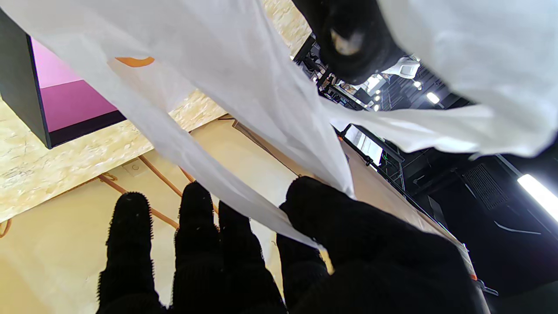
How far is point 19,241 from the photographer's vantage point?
34.5cm

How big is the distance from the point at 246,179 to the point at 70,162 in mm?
375

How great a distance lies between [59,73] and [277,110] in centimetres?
27.9

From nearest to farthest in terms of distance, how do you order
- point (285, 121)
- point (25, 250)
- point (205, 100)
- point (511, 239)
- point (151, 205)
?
point (285, 121), point (25, 250), point (151, 205), point (205, 100), point (511, 239)

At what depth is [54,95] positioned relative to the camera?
243 millimetres

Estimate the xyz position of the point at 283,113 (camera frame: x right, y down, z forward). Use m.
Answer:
(0.006, -0.017, 0.094)

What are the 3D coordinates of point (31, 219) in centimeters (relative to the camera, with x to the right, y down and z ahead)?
(-37.5, 10.2, 37.1)

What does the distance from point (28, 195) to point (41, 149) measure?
0.099 m

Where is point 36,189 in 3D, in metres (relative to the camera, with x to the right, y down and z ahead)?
(-0.350, 0.051, 0.354)

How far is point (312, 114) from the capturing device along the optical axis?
0.306 feet

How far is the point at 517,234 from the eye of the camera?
1.965 metres

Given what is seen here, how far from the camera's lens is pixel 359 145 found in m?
1.072

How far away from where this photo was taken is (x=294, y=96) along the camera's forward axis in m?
0.094

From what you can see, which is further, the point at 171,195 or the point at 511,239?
the point at 511,239

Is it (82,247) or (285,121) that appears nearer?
(285,121)

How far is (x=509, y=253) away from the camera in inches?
77.47

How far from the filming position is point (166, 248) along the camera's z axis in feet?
1.511

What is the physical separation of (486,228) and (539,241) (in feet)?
1.268

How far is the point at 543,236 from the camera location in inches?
71.59

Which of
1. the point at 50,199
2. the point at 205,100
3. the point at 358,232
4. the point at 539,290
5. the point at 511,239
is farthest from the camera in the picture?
the point at 511,239

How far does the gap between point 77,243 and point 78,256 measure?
2.3 centimetres

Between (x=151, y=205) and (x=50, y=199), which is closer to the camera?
(x=50, y=199)

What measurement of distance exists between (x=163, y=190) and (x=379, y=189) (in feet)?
2.447
